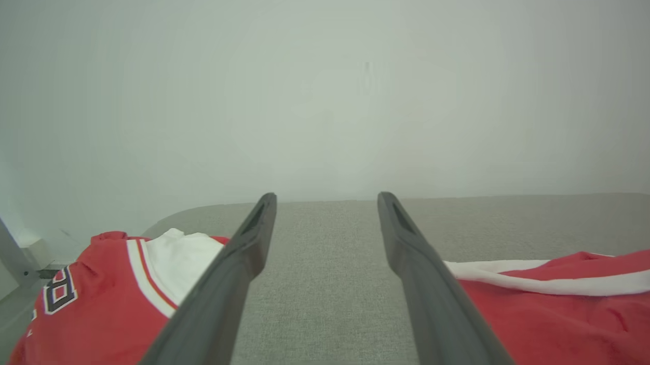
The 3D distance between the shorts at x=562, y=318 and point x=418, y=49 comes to 0.530m.
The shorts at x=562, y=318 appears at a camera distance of 0.200m.
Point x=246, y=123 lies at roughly 0.598m from the camera.
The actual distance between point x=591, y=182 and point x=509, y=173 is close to 0.245m.
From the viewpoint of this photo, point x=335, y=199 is 0.663m away.
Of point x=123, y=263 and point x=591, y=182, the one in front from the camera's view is point x=123, y=263.
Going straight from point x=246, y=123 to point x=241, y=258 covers 0.570m.
